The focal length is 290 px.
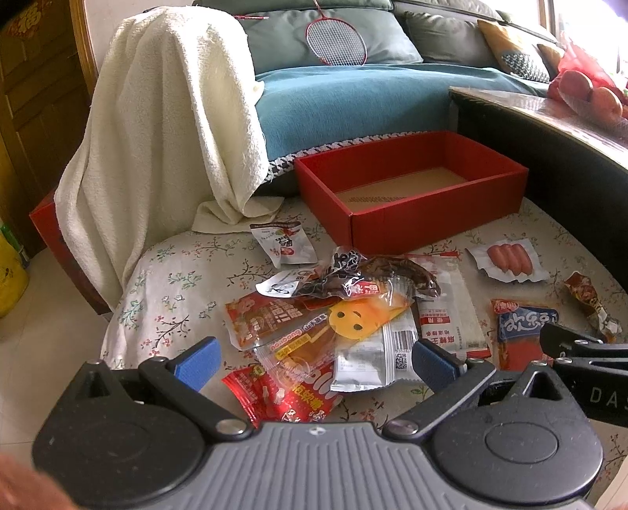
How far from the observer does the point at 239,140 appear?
13.16 inches

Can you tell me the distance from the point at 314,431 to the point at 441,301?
0.750ft

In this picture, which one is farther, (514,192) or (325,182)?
(325,182)

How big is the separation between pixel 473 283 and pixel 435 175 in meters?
0.25

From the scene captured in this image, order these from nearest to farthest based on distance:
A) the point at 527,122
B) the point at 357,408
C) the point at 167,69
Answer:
the point at 357,408, the point at 167,69, the point at 527,122

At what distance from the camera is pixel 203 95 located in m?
0.30

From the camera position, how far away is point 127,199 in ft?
1.17

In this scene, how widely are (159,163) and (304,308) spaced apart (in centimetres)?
29.2

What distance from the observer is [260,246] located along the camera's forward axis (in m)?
0.36

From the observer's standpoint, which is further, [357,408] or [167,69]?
[167,69]

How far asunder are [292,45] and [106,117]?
67.7cm

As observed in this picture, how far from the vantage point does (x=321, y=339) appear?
0.721ft

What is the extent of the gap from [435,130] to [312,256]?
13.46 inches

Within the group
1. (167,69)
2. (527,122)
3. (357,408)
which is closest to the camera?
(357,408)

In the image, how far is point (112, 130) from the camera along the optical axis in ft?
1.00

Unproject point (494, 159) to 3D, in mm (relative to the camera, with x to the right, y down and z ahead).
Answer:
(271, -174, 362)

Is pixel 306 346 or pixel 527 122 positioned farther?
pixel 527 122

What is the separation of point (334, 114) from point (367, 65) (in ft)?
1.89

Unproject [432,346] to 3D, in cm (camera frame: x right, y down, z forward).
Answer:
(5.1, 3.2, 12.0)

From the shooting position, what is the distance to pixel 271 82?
60.6 cm

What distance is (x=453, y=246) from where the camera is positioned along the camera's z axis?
12.65 inches

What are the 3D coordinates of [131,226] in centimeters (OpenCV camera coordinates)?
(-27.7, -7.1, 37.6)

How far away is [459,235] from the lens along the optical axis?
1.098ft
